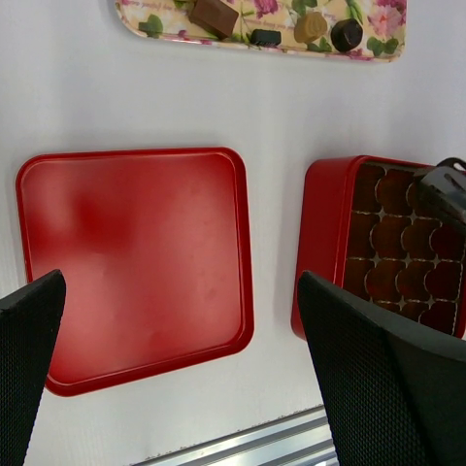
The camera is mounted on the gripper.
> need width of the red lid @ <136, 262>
approx. 190 millimeters
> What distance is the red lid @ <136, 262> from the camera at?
approx. 312 millimeters
